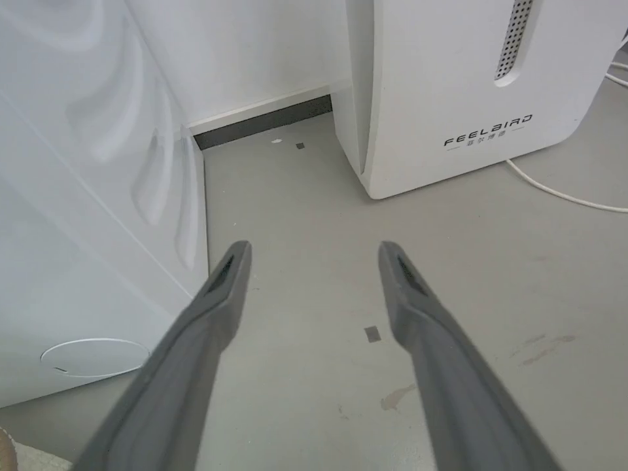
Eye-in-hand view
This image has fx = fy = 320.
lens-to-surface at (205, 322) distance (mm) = 77
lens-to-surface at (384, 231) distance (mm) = 531
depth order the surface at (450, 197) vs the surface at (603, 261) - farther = surface at (450, 197)
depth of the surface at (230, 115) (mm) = 716
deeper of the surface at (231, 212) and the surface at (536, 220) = surface at (231, 212)
